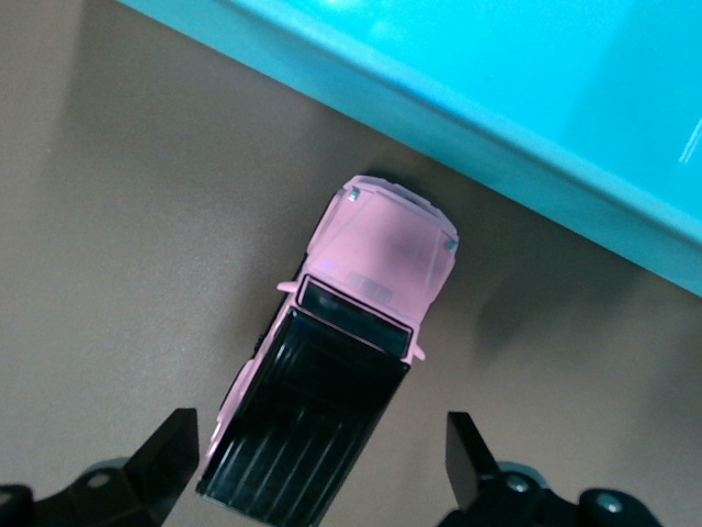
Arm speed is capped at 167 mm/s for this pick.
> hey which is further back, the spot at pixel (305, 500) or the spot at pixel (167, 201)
The spot at pixel (167, 201).
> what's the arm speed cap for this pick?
The arm speed is capped at 167 mm/s.
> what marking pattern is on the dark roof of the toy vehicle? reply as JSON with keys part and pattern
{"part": "roof", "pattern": "parallel lengthwise ridges"}
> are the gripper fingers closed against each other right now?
No, they're spread apart.
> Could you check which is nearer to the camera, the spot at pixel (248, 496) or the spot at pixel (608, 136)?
The spot at pixel (248, 496).
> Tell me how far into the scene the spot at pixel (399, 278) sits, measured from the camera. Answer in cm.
Approx. 14.5 centimetres.
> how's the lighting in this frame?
dim, with soft shadows
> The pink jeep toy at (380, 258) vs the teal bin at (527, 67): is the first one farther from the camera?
No.
